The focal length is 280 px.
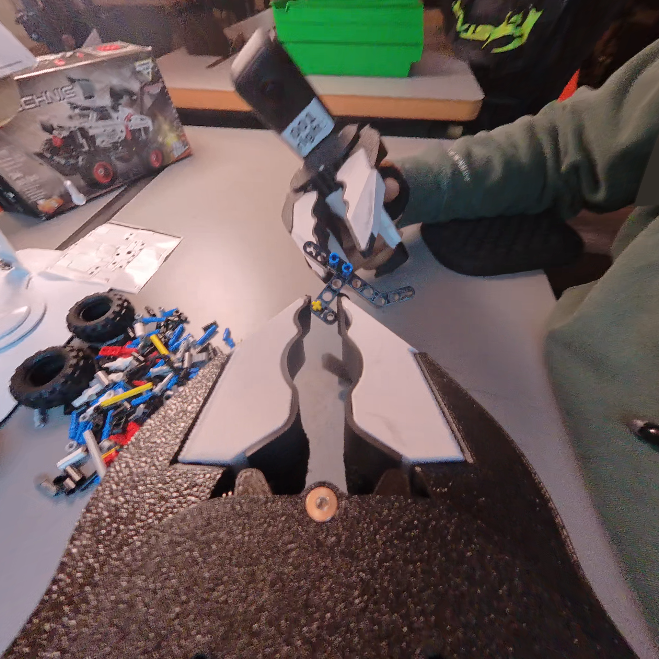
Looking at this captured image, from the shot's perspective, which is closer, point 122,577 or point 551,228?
point 122,577

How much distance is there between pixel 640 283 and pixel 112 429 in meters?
0.404

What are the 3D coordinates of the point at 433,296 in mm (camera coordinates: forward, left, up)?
(306, -115, 37)

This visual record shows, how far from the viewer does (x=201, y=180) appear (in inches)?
18.46

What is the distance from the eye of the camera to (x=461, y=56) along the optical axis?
69.1 cm

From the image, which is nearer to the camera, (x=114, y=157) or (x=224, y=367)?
(x=224, y=367)

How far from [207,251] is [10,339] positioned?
0.208m

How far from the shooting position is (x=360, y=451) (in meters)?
0.073

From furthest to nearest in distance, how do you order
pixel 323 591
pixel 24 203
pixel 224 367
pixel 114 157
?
pixel 114 157
pixel 24 203
pixel 224 367
pixel 323 591

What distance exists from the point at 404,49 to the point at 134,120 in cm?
50.6

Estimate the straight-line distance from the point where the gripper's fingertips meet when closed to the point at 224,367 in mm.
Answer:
77

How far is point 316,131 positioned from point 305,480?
0.285m

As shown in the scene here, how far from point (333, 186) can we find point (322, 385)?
0.171 m

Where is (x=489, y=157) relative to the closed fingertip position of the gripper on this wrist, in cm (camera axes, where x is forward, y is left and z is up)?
(15.5, -17.8, 17.7)

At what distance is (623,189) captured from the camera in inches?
11.31

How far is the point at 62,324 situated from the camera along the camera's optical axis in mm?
286

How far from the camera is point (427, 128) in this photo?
1.851 ft

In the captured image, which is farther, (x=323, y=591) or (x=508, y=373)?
(x=508, y=373)

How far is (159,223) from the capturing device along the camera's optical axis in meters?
0.396

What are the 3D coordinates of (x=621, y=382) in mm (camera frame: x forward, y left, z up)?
(192, -202, -37)

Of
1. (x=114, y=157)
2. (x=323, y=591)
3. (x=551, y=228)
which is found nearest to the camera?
(x=323, y=591)

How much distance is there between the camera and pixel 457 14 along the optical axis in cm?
66.9

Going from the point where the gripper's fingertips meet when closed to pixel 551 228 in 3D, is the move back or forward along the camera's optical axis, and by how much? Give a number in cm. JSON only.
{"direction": "forward", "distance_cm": 18.6}

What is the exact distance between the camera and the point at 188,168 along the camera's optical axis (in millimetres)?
495

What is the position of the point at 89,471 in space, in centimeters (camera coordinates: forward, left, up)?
(20.9, 18.1, -10.7)

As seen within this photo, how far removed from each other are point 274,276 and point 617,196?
38.1 centimetres

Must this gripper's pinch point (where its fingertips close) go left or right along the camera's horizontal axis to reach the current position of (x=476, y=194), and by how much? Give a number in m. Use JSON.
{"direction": "right", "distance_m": 0.171}
